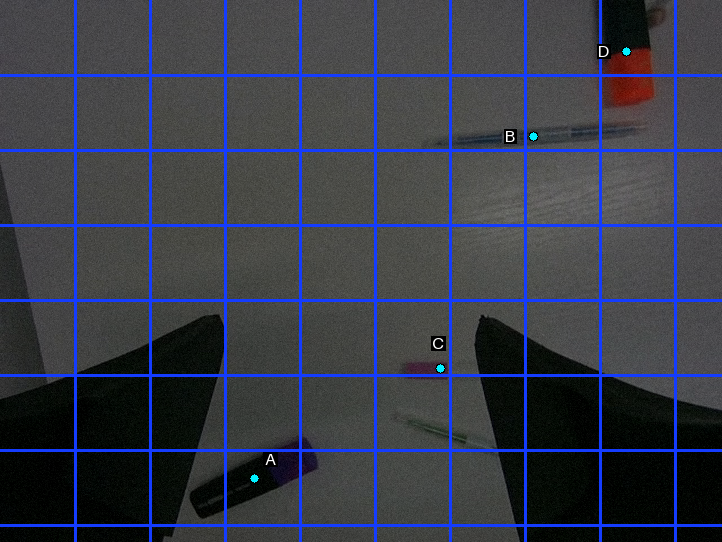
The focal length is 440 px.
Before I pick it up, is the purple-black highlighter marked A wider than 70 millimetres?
no

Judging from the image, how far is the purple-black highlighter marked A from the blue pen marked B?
326 millimetres

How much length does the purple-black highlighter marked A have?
104 millimetres

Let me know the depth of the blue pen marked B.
316 millimetres

